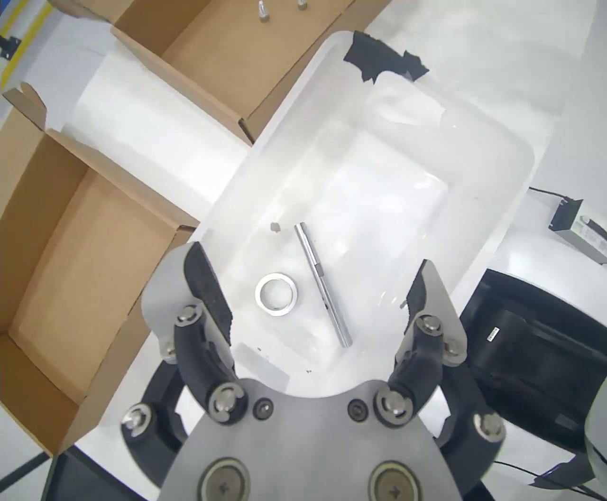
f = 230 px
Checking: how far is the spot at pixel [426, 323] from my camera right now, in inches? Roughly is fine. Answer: 3 in
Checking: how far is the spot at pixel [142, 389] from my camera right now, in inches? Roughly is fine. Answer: 11 in
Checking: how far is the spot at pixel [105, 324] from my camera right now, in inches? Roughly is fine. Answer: 11 in
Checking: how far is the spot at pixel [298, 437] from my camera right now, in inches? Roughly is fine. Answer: 2 in
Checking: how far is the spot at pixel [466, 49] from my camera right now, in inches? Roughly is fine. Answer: 10 in
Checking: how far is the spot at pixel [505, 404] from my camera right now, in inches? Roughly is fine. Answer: 19 in
